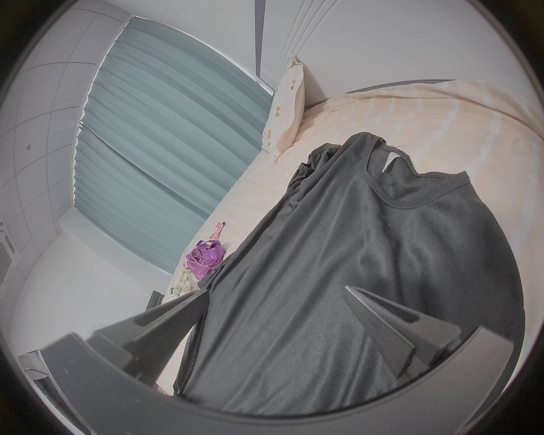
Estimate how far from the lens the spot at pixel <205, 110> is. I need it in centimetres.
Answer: Approx. 121 cm.
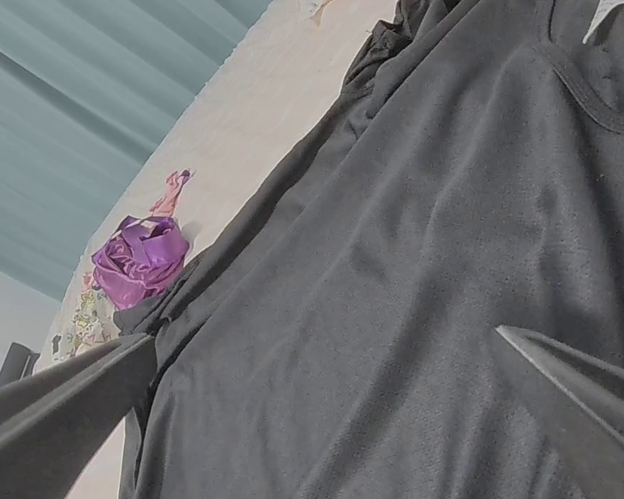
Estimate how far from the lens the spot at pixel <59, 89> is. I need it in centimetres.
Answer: Approx. 146 cm.
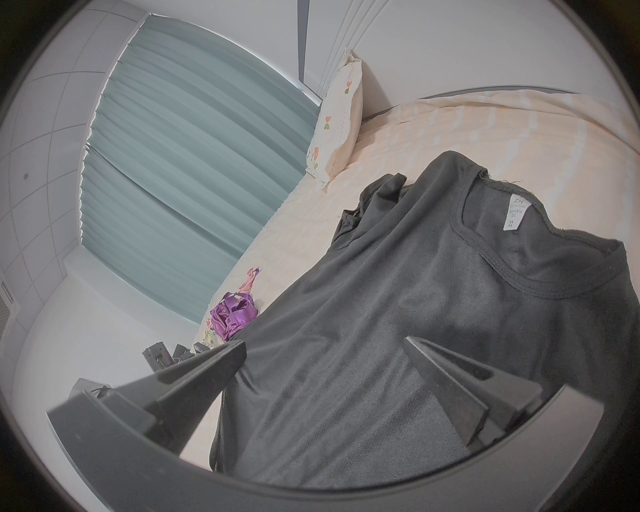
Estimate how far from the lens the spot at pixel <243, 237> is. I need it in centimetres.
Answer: Approx. 168 cm.
